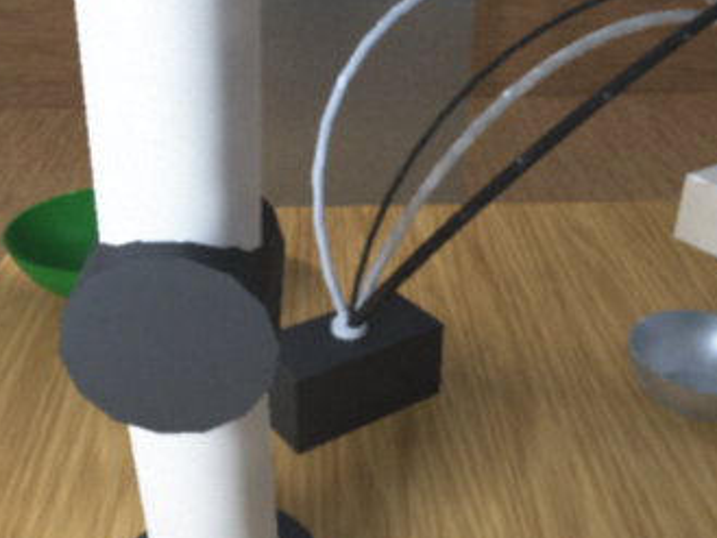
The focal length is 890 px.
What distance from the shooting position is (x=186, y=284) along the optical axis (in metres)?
0.306

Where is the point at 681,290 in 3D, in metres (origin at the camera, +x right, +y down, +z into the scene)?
(0.273, 0.018, 0.736)

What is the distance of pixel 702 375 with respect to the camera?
619 millimetres

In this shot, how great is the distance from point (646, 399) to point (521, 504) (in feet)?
0.477

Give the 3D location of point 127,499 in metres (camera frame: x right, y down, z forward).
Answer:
(-0.134, 0.135, 0.520)

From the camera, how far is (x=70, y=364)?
1.050 ft

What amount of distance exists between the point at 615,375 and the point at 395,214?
310 millimetres

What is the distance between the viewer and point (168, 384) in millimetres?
326

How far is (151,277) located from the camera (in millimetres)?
305

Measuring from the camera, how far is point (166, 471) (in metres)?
0.364

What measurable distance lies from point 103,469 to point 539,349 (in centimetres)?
31.8

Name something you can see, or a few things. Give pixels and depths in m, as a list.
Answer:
- bowl (705, 364): 0.624 m

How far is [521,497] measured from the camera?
0.517 m

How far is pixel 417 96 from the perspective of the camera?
194.5cm
